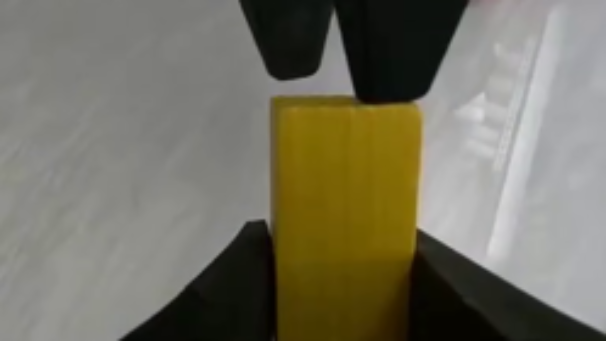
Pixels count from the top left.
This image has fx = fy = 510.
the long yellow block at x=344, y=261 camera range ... 8.6cm
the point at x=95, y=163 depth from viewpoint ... 23.3cm
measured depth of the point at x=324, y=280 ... 8.6cm
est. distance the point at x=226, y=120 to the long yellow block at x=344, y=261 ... 16.5cm
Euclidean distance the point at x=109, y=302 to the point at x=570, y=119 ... 22.3cm
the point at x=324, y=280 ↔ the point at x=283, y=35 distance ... 5.4cm
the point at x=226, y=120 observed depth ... 24.1cm
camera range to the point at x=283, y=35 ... 11.0cm
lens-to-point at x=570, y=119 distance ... 24.4cm
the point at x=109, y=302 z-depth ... 21.3cm
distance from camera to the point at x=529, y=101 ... 24.7cm
